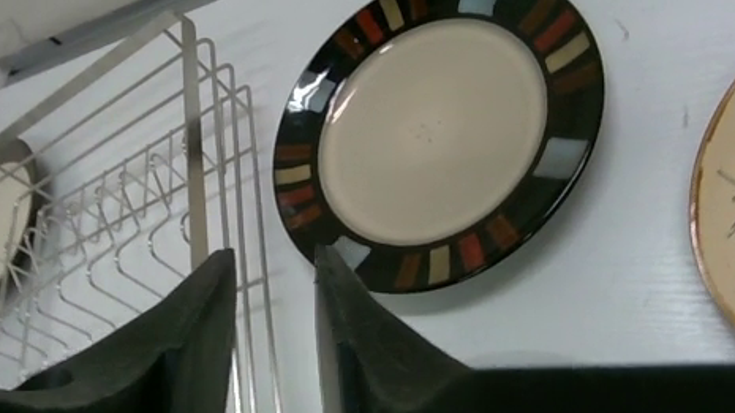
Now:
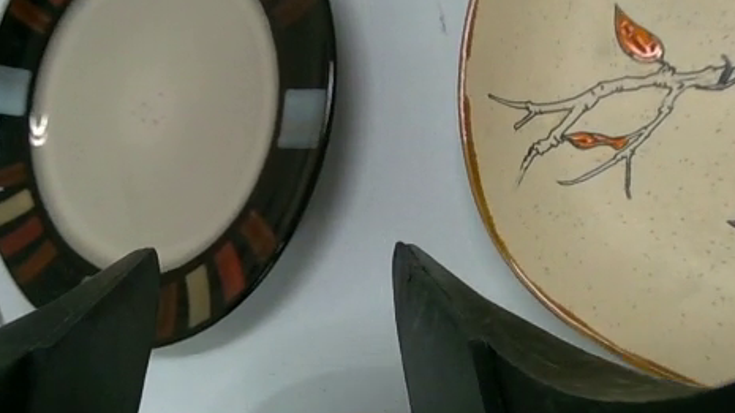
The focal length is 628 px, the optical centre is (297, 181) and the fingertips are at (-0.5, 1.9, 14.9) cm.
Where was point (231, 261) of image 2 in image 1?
[473, 246]
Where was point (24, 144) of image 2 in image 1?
[316, 133]
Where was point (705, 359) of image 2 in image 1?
out of view
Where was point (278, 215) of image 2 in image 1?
[525, 220]
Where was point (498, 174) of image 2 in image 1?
[713, 226]
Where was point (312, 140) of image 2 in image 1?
[566, 173]
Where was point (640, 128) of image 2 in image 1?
out of view
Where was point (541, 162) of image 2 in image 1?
out of view
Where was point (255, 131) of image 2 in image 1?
[514, 161]
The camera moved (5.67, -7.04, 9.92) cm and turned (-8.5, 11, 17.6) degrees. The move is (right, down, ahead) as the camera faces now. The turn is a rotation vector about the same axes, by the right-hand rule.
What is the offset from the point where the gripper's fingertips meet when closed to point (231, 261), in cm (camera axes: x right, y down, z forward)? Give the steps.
Match in image 1: (473, 246)
Lens distortion: small
With the camera's turn undone = (473, 246) rotated by (8.5, -11, -17.6) degrees = (347, 117)
Disparity in y = 117 - 261 = -144 px
Pixels from centre = 117 - 181 = -64 px
Depth = (focal length * move down - pixels from centre * move ahead) / disparity = (628 * (-7.04) - (-64) * 9.92) / (-144) = (-4421.12 - (-634.88)) / (-144) = -3786.24 / (-144) = 26.3 cm
Right of the camera = (x - centre x) * depth / focal length = (231 - 297) * 26.3 / 628 = -2.8 cm
Down from the camera = (y - centre y) * depth / focal length = (261 - 181) * 26.3 / 628 = 3.4 cm
From the fingertips = (right, down, depth) - fingertips = (-2.8, 3.4, 26.3) - (-0.5, 1.9, 14.9) = (-2.3, 1.5, 11.4) cm
Is that point where the fingertips would close? no
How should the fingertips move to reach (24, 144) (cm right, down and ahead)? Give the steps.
Match in image 1: (316, 133)
Lens distortion: small
With the camera's turn undone = (316, 133) rotated by (8.5, -11, -17.6) degrees = (164, 52)
Disparity in x = 164 - 24 = 140 px
Pixels from centre = 164 - 297 = -133 px
Depth = (focal length * move right - pixels from centre * move ahead) / disparity = (628 * 5.67 - (-133) * 9.92) / 140 = (3560.76 - (-1319.36)) / 140 = 4880.12 / 140 = 34.9 cm
Right of the camera = (x - centre x) * depth / focal length = (24 - 297) * 34.9 / 628 = -15.2 cm
Down from the camera = (y - centre y) * depth / focal length = (144 - 181) * 34.9 / 628 = -2.1 cm
From the fingertips = (right, down, depth) - fingertips = (-15.2, -2.1, 34.9) - (-0.5, 1.9, 14.9) = (-14.7, -4.0, 20.0) cm
Is that point where the fingertips would close? no
